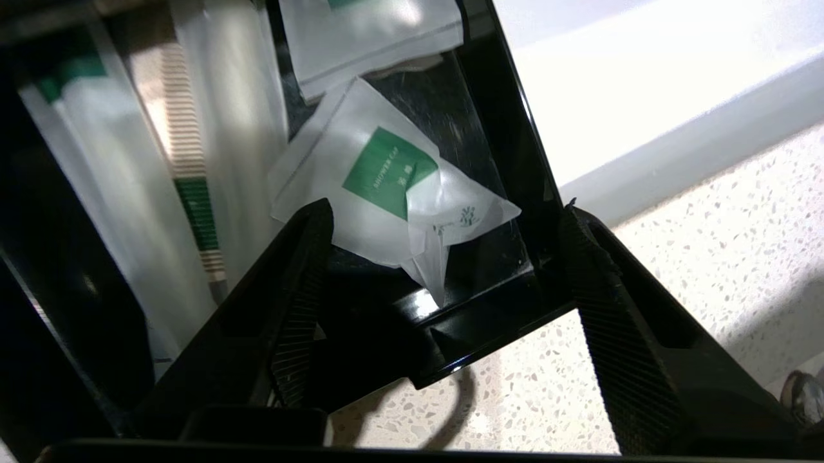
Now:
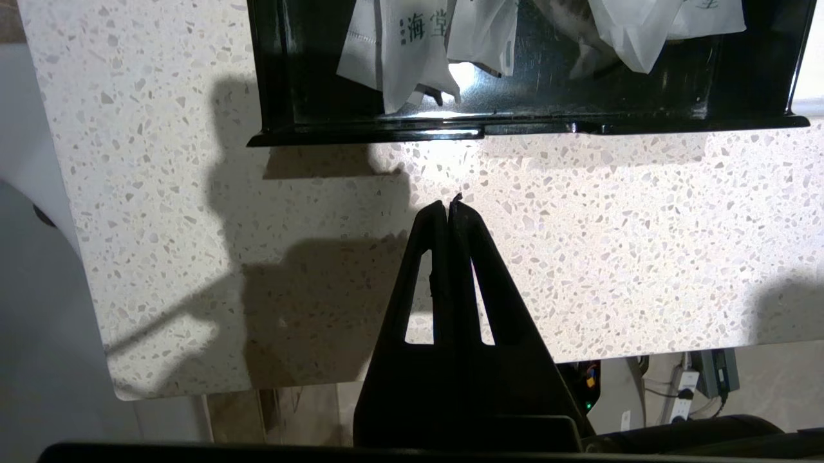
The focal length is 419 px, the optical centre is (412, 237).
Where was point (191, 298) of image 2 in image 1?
out of view
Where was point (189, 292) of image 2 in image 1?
out of view
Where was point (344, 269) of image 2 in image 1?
out of view
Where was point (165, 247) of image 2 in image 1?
out of view
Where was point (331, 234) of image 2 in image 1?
out of view
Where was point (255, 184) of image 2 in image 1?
out of view
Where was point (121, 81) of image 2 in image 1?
out of view
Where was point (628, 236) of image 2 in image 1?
[521, 395]
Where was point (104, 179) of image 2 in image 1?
out of view
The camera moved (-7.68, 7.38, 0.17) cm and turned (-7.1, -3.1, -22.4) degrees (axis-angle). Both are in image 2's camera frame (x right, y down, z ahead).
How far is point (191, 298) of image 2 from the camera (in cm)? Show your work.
Same point in image 1: out of view, so can't triangulate
Depth ≈ 20.9 cm
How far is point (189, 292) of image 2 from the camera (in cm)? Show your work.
Same point in image 1: out of view, so can't triangulate
Depth ≈ 20.8 cm
